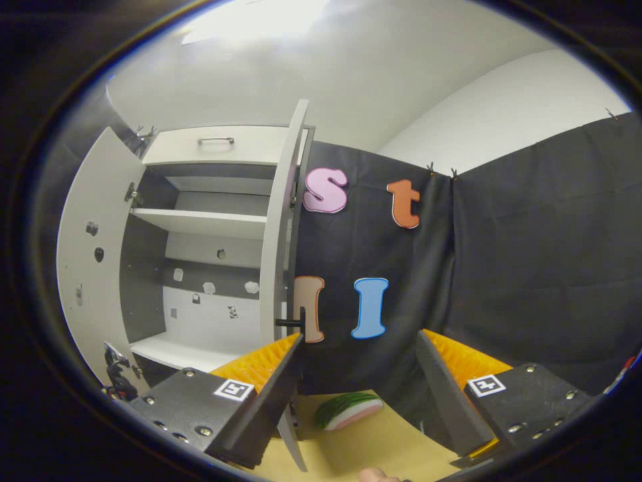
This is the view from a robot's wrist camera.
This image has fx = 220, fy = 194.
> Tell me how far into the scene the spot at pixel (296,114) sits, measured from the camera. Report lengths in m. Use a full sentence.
From the viewpoint of this photo, the spot at pixel (296,114) is 0.277 m away.
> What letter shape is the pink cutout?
The letter S
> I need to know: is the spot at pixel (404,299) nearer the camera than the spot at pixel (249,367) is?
No.
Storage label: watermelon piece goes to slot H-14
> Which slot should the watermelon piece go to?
Slot H-14
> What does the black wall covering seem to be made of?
Fabric
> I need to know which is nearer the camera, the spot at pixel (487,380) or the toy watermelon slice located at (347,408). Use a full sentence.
Looking at the spot at pixel (487,380) and the toy watermelon slice located at (347,408), what sits nearer the lens is the spot at pixel (487,380).
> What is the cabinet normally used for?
It is used for storing things on shelves.
